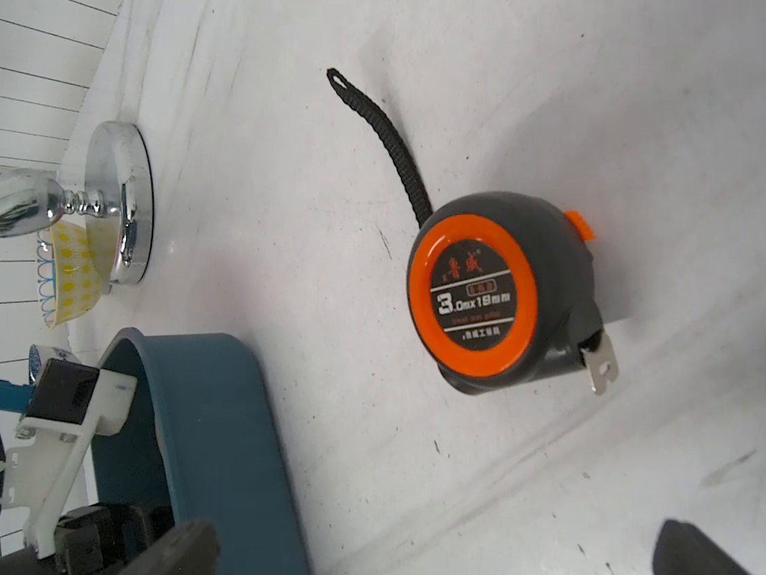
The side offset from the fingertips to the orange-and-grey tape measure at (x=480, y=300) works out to 1.2 cm right.
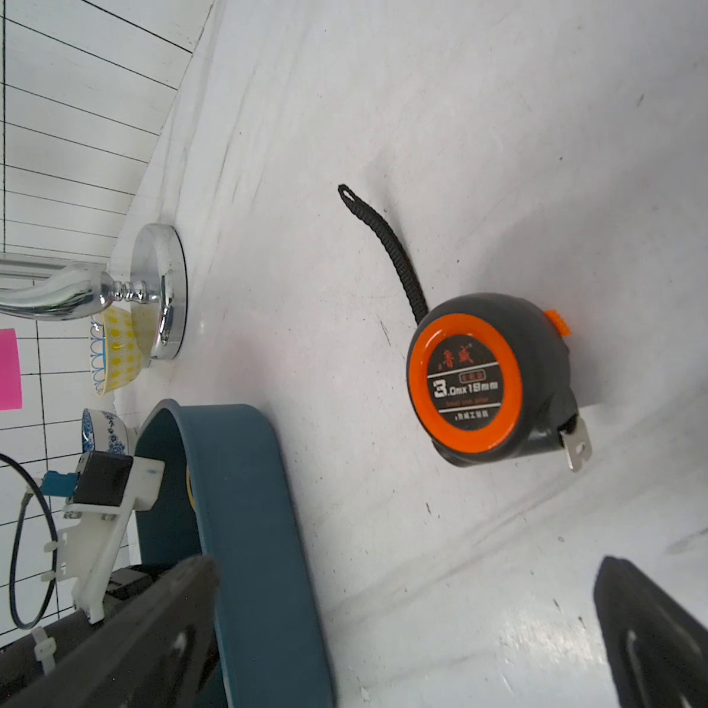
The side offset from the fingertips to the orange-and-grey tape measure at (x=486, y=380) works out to 2.5 cm right.
